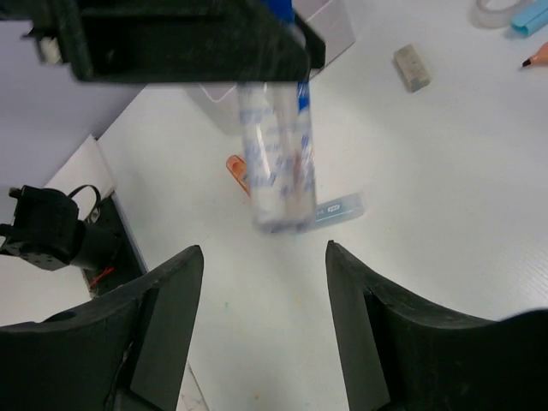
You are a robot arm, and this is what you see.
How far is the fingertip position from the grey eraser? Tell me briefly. That's about 29.3 cm.
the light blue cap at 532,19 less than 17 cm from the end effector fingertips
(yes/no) No
